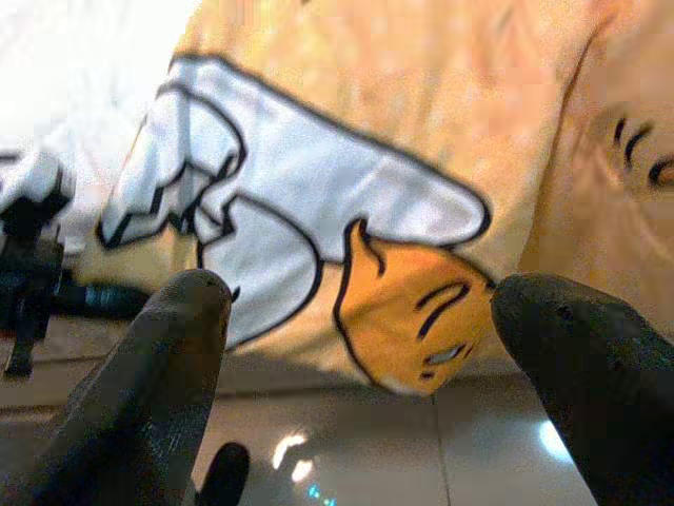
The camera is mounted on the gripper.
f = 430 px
Operator: In terms of distance from the camera, does point (522, 215) exceed point (24, 96)? Format: JSON
Robot: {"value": false}
Operator: In terms of distance from the camera, does the printed cloth at (358, 211) exceed point (567, 389)? Format: JSON
Robot: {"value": true}
Operator: In terms of distance from the camera, does point (133, 410) exceed point (568, 135)? Format: JSON
Robot: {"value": false}
Operator: In terms of distance from the camera, does point (144, 330) exceed point (619, 46)? Format: JSON
Robot: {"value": false}
